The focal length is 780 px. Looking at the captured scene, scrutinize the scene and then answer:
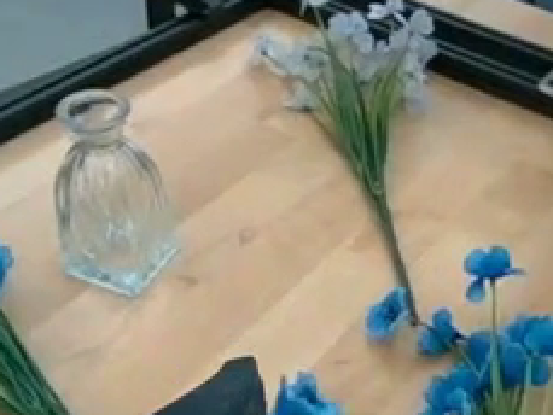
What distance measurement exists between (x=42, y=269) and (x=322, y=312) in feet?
0.57

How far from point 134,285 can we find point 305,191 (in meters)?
0.14

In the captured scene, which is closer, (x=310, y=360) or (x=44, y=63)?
(x=310, y=360)

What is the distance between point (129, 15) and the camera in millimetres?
2657

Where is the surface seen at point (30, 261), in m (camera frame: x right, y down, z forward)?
(-0.149, 0.034, 0.501)

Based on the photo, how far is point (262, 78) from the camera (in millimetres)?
671

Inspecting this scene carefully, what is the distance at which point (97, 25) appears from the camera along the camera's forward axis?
2.59 meters

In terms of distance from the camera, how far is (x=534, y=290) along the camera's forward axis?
1.561ft

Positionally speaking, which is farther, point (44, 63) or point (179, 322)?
point (44, 63)

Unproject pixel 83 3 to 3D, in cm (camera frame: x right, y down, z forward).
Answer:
(-61.5, -65.8, 269.9)

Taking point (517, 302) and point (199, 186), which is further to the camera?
point (199, 186)

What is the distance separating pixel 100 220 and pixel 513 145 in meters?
0.32

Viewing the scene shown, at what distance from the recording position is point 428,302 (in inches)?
18.48

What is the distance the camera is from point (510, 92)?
0.64 m

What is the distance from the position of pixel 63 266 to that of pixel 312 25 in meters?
0.36

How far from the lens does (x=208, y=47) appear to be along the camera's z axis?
709 millimetres

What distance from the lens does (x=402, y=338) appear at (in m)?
0.45

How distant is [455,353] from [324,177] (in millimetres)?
182

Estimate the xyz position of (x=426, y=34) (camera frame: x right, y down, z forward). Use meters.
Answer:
(0.123, -0.141, 0.640)

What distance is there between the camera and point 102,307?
0.47 meters

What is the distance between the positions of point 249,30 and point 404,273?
336mm

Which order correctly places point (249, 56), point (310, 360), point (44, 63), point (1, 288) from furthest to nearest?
point (44, 63)
point (249, 56)
point (1, 288)
point (310, 360)

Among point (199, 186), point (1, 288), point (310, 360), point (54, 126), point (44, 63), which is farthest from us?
point (44, 63)
